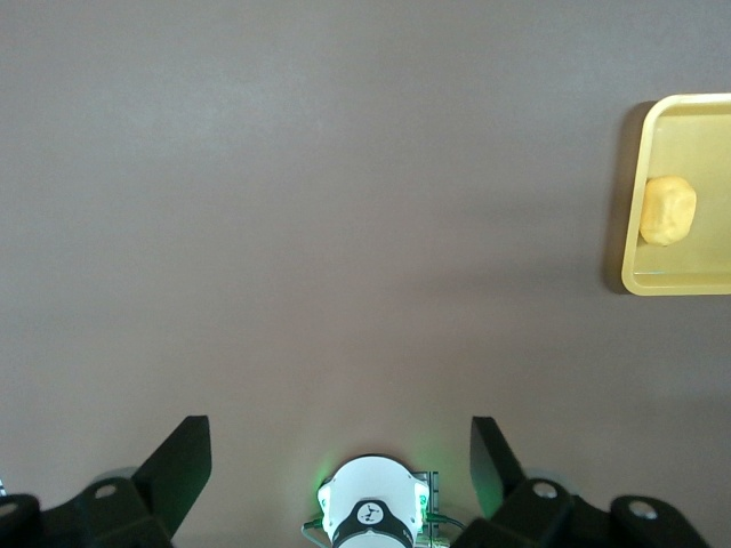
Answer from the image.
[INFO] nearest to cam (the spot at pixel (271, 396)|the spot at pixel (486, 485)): The spot at pixel (486, 485)
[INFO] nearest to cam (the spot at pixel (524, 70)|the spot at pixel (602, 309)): The spot at pixel (524, 70)
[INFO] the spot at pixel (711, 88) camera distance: 557 mm
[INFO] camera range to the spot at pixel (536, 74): 559 mm
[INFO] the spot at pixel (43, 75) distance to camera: 577 mm
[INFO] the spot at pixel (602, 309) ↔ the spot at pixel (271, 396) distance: 518 mm
